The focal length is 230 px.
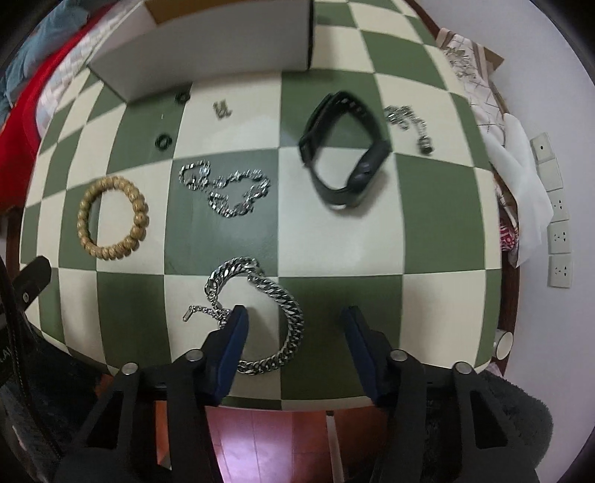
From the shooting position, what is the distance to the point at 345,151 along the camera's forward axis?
132mm

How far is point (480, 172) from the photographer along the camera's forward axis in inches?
5.12

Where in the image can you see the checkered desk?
(334, 253)

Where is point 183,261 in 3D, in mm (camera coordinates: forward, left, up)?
(130, 70, -5)

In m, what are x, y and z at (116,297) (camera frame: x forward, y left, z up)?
(0.129, 0.132, -0.033)

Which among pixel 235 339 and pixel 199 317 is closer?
pixel 235 339

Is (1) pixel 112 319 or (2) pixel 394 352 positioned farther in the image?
(1) pixel 112 319

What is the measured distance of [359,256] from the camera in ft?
0.42

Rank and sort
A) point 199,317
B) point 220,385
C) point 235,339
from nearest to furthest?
point 220,385
point 235,339
point 199,317

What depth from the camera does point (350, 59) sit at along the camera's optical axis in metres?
0.14

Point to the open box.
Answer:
(208, 62)

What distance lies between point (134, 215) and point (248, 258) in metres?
0.09

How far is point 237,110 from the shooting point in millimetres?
134

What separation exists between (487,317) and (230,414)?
69.5 centimetres

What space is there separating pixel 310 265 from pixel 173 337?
10.1cm

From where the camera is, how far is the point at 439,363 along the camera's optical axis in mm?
124

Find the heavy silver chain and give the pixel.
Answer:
(286, 308)

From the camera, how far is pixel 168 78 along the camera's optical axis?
12.5 cm

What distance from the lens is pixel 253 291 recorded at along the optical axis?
0.13 m

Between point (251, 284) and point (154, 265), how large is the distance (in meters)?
0.07
